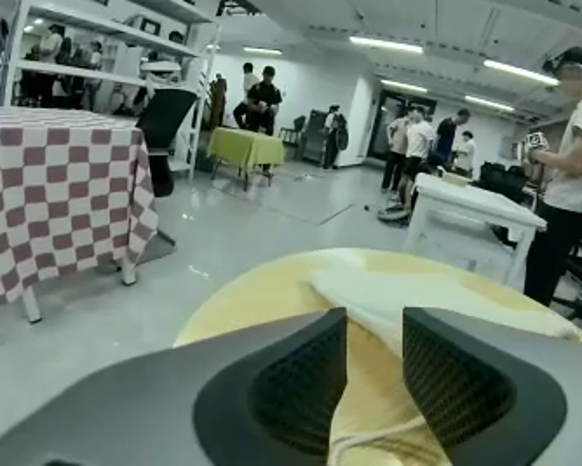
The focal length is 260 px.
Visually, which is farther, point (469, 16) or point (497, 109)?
point (497, 109)

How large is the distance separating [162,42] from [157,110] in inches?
54.30

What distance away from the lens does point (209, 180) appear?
351.3 cm

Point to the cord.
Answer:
(372,437)

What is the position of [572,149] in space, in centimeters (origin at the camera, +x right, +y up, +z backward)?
(123.3, 33.0, -69.7)

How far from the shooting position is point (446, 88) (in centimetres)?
387.1

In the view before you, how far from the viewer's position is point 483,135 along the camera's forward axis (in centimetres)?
387.0

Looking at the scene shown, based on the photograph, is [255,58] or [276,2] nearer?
[276,2]

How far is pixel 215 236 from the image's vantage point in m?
2.18

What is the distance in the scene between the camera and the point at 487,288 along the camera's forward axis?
423 mm

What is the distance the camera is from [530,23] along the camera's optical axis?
1.69m

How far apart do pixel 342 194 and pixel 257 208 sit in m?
1.61

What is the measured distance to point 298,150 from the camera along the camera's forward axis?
5793 millimetres

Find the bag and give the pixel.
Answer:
(406, 287)

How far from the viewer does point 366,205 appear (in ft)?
12.06

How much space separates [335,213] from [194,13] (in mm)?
2821

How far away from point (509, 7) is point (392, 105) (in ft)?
10.55

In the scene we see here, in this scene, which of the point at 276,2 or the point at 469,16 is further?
the point at 276,2

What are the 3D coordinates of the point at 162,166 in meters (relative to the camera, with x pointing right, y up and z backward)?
(-0.758, 0.356, -1.524)
